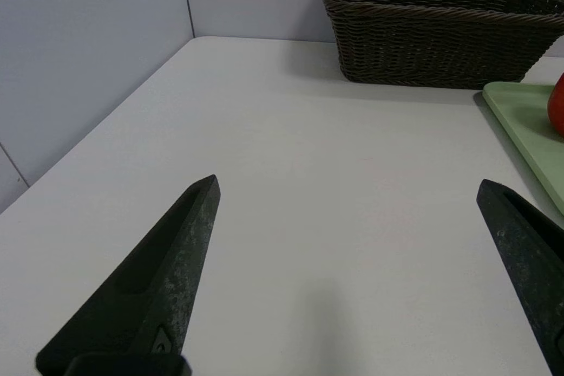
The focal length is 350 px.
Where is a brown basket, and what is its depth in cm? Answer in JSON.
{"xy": [449, 44], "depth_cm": 40.3}
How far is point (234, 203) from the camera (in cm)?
26.8
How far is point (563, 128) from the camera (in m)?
0.352
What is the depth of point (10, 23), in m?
0.251
